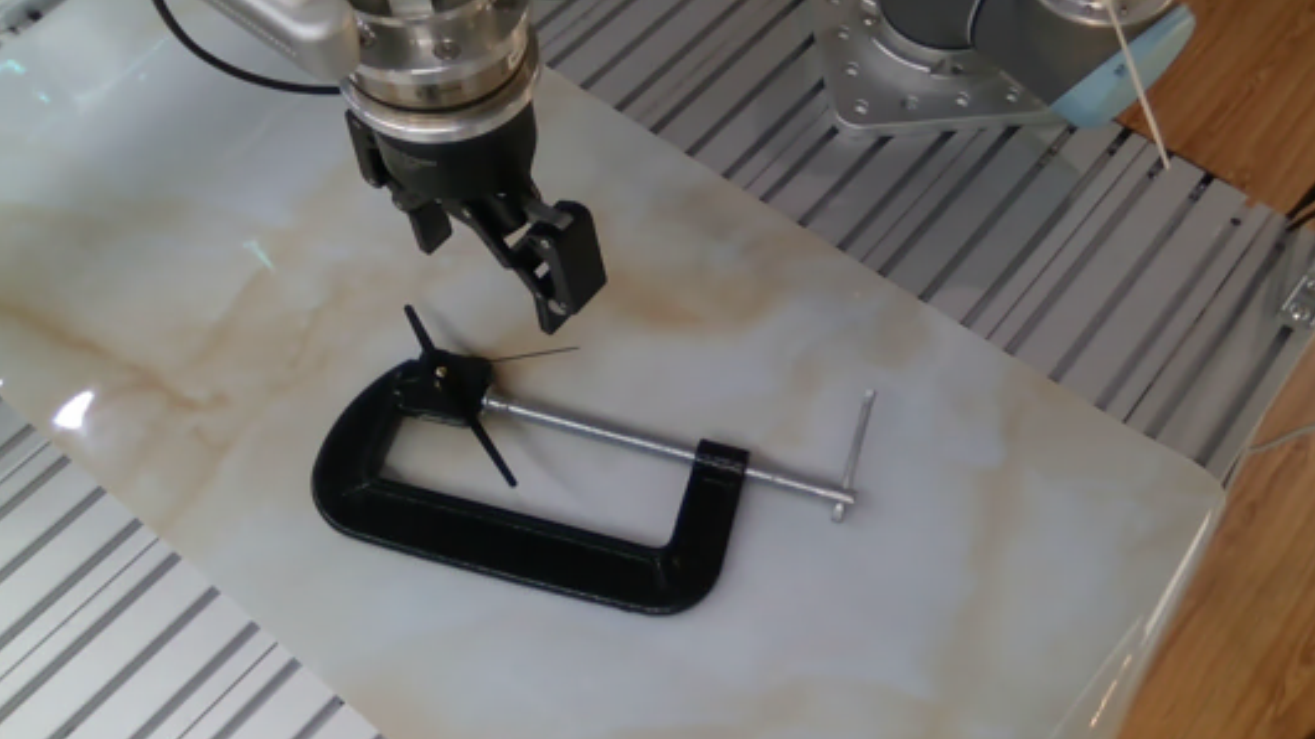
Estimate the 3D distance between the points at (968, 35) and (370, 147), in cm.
54.5
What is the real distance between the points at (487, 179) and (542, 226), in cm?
3.3
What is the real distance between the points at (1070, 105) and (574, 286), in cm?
50.1
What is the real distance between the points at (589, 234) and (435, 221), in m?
0.132
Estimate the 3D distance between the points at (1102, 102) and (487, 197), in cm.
53.1
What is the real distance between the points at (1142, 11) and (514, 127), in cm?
52.5
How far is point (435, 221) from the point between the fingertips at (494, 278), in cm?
4.6
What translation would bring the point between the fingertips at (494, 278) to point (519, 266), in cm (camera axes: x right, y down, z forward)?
2.6, 0.1, -7.2
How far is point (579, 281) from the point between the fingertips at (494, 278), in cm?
8.7
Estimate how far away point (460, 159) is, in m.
0.511
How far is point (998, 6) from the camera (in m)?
0.897
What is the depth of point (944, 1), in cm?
93.5
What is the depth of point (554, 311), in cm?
61.1
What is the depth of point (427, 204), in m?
0.633
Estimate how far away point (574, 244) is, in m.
0.553
